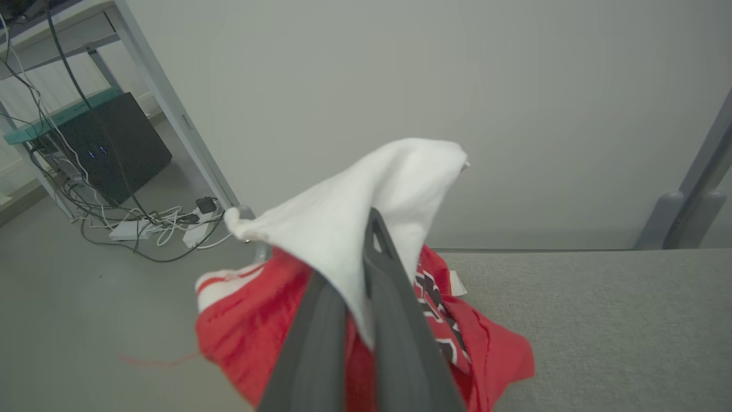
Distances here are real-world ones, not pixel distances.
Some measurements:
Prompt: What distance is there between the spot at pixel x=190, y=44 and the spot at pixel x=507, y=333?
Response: 27.5 inches

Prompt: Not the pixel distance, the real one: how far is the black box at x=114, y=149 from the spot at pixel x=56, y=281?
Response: 26.4 inches

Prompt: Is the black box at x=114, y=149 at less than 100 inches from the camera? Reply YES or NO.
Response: YES

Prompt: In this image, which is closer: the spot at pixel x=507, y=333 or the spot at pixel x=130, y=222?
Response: The spot at pixel x=507, y=333

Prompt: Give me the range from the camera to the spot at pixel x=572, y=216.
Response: 22.6 inches

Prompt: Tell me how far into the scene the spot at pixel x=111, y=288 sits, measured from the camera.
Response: 40.3 inches

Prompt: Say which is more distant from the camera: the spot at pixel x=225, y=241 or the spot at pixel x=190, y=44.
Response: The spot at pixel x=225, y=241

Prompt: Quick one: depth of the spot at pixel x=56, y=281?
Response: 44.5 inches

